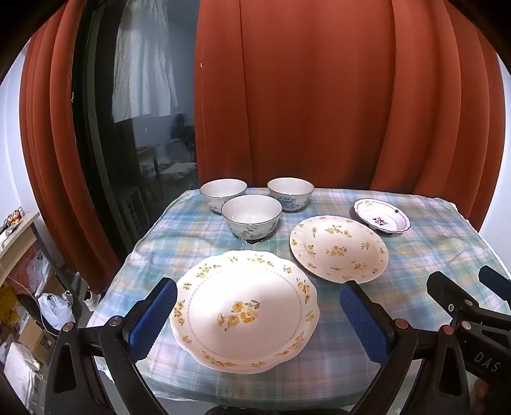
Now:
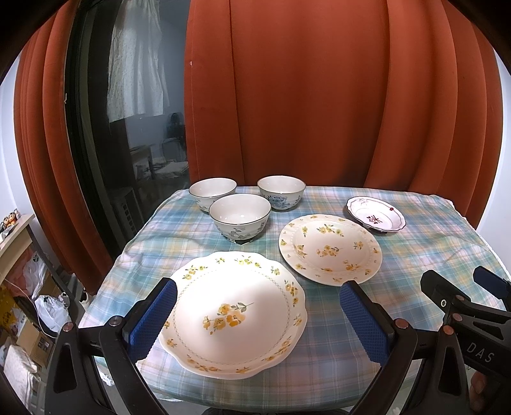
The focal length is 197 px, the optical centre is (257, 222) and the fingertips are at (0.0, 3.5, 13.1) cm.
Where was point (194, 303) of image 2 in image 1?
[208, 300]
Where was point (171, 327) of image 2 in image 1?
[186, 324]
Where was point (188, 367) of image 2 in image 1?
[205, 363]
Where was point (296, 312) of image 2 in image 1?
[308, 308]
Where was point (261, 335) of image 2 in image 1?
[274, 331]
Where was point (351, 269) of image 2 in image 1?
[359, 268]
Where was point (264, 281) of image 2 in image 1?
[276, 279]
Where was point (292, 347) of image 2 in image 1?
[306, 341]
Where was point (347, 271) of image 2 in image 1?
[355, 270]
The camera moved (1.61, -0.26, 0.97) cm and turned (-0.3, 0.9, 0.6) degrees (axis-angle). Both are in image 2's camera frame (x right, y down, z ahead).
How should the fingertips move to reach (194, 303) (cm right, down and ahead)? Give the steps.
Same point in image 1: (208, 300)
Lens distortion: too large to triangulate
Depth ≈ 27.0 cm
Right of the camera ≈ -9.6 cm
Down from the camera ≈ 12.2 cm
From the fingertips = (right, down, depth) − fingertips = (-9.6, 12.2, 27.0) − (0.0, 3.5, 13.1) = (-9.6, 8.7, 13.9) cm
Between the fingers? no
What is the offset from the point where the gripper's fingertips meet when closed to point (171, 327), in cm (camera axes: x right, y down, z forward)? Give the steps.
Same point in image 1: (186, 324)
Lens distortion: too large to triangulate
Depth ≈ 22.2 cm
Right of the camera ≈ -11.7 cm
Down from the camera ≈ 14.3 cm
From the fingertips = (right, down, depth) − fingertips = (-11.7, 14.3, 22.2) − (0.0, 3.5, 13.1) = (-11.7, 10.8, 9.1) cm
Between the fingers? no
